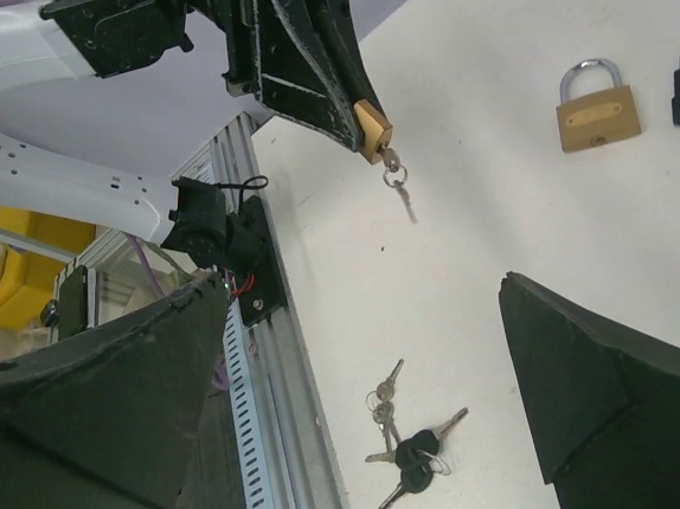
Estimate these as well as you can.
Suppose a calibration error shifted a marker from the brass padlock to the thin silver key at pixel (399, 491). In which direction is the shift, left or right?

Left.

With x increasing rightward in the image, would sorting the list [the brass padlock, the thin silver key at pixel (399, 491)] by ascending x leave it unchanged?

No.

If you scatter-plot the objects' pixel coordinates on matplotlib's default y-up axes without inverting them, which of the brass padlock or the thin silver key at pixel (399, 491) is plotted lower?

The brass padlock.

